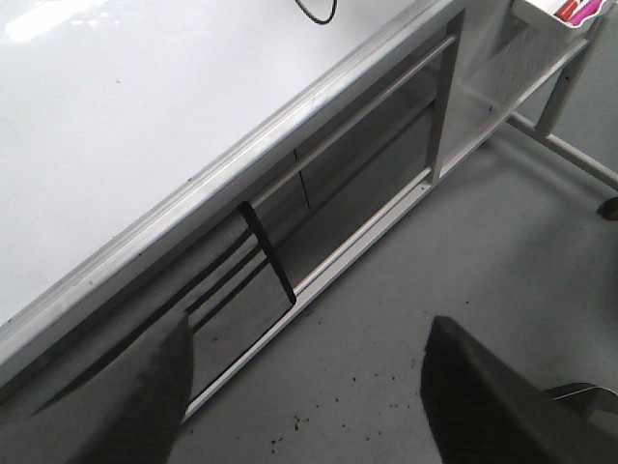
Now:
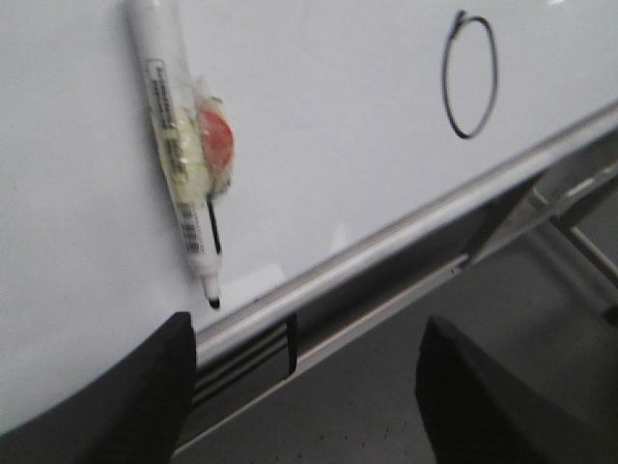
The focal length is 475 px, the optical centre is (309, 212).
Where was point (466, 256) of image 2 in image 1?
[429, 169]
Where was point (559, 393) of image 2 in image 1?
[568, 291]
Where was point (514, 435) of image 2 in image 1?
on the gripper
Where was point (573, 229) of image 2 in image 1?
[549, 136]
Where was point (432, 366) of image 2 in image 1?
on the gripper
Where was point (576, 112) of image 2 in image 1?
out of view
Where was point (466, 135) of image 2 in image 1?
[327, 23]
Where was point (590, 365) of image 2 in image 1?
[593, 259]
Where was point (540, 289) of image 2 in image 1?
[532, 201]
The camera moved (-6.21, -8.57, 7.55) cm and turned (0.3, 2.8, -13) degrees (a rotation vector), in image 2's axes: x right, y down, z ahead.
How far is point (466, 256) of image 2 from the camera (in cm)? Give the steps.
In image 1: (429, 169)
Lens distortion: small
Corrected for the turn = (429, 169) rotated by (-0.3, -2.8, 13) degrees = (411, 197)
Disparity in y = 197 - 256 = -59 px
Pixels from centre = 197 - 212 = -15 px
Depth = (focal length * move down - pixels from centre * move ahead) / disparity = (475 * (-8.57) - (-15) * 7.55) / (-59) = (-4070.75 - (-113.25)) / (-59) = -3957.5 / (-59) = 67.1 cm
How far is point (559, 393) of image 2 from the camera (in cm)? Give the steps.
In image 1: (568, 291)
Lens distortion: small
Corrected for the turn = (568, 291) rotated by (-0.3, -2.8, 13) degrees = (515, 344)
Disparity in y = 344 - 393 = -49 px
Pixels from centre = 344 - 212 = 132 px
Depth = (focal length * move down - pixels from centre * move ahead) / disparity = (475 * (-8.57) - 132 * 7.55) / (-49) = (-4070.75 - 996.6) / (-49) = -5067.35 / (-49) = 103.4 cm
